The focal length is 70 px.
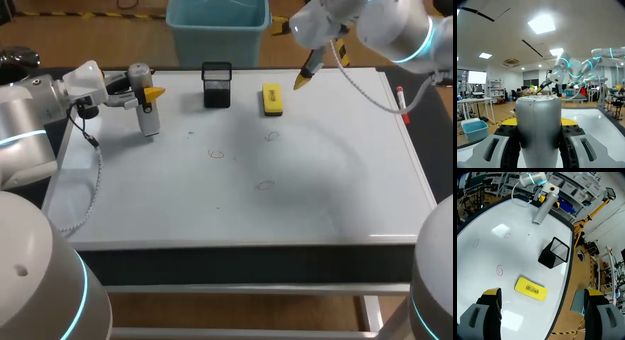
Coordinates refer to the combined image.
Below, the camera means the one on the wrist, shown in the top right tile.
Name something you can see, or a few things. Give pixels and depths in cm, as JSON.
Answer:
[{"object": "probe", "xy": [538, 137], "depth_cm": 6.1}]

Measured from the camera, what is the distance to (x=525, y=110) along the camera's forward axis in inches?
2.61

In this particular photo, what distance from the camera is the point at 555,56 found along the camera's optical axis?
3.74 meters

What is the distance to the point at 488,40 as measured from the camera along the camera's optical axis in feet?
5.64

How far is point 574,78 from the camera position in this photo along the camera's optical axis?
545 mm

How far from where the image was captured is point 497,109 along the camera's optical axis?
2843 millimetres

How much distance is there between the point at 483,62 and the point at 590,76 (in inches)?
203.50

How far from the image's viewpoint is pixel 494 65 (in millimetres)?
4151

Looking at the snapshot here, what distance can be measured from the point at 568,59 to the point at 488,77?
15.936ft

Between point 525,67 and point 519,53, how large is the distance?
75.93 inches

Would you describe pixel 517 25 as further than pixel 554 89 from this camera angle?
No

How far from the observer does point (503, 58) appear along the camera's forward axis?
136.62 inches

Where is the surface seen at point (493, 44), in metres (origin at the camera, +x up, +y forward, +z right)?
(1.506, 2.060, -1.764)

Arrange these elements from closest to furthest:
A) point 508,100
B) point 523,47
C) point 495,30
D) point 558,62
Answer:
point 558,62 < point 495,30 < point 523,47 < point 508,100

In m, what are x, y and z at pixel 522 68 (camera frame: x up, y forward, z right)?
(1.161, 5.193, -1.304)

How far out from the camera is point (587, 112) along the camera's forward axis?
1.675 feet

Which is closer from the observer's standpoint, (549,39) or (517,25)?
(517,25)

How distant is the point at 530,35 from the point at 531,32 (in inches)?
6.47
